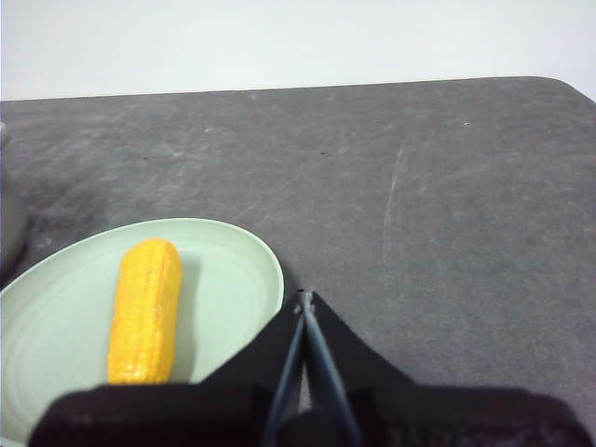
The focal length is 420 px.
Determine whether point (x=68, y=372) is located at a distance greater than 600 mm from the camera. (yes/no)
no
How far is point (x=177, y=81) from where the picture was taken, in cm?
78.7 cm
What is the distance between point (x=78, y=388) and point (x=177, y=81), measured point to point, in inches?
25.7 in
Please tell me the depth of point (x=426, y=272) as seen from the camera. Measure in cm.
32.2 cm
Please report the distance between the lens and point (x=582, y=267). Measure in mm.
314 mm
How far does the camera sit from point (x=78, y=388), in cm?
25.3 cm
